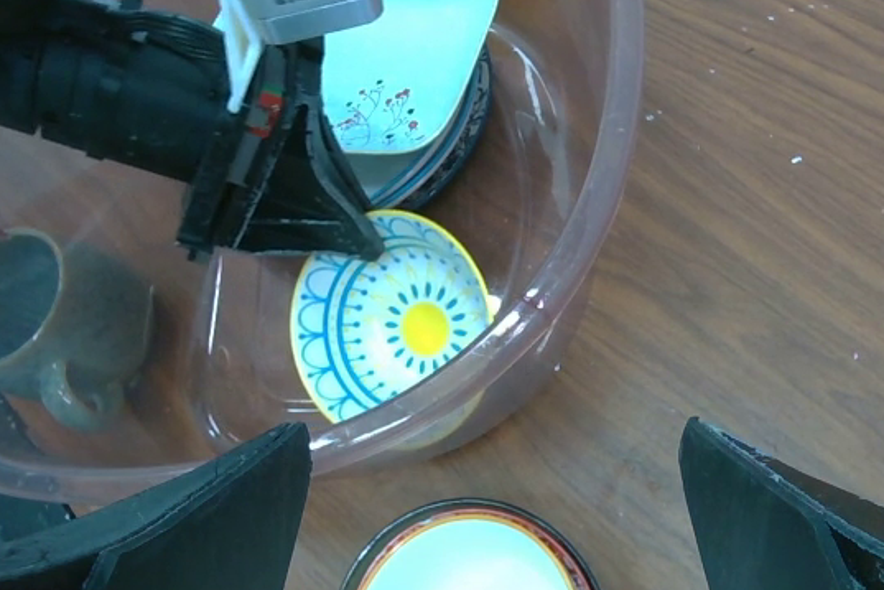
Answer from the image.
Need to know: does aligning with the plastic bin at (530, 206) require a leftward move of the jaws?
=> No.
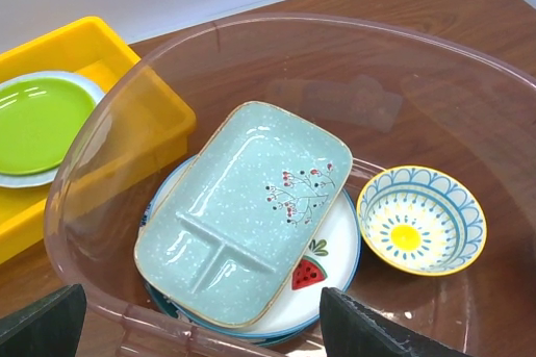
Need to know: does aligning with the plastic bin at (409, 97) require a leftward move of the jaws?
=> No.
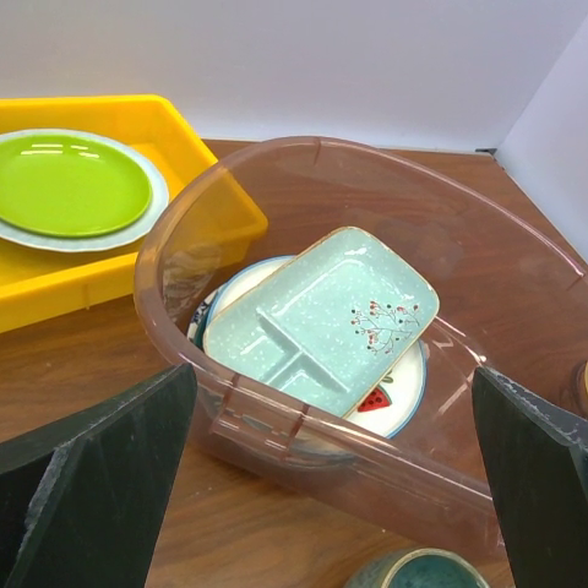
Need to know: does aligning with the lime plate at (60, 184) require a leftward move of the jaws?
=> Yes.
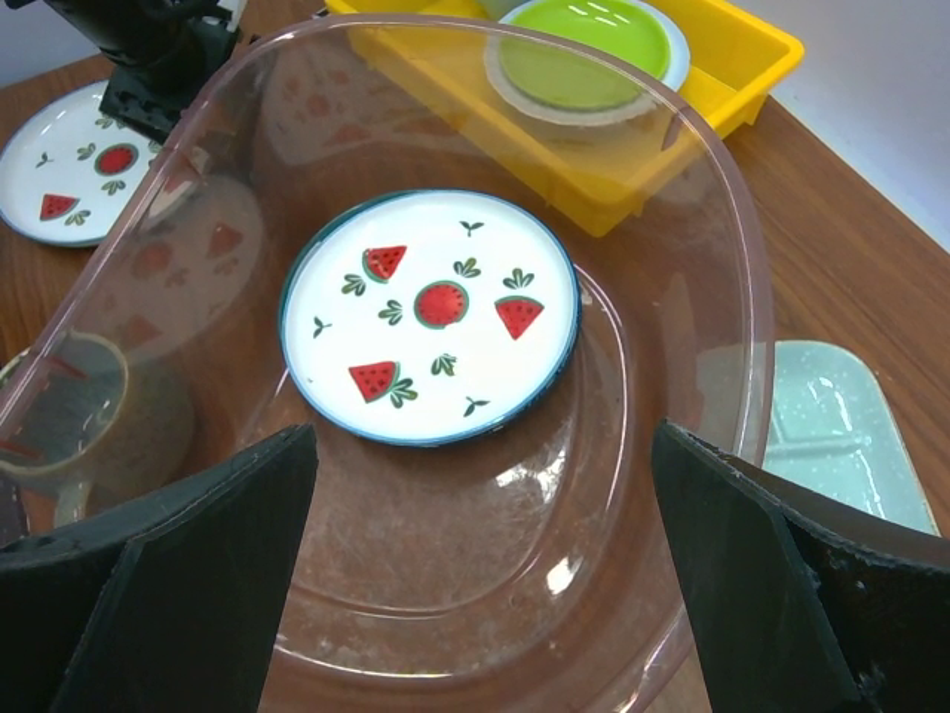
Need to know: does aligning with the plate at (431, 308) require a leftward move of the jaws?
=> Yes.
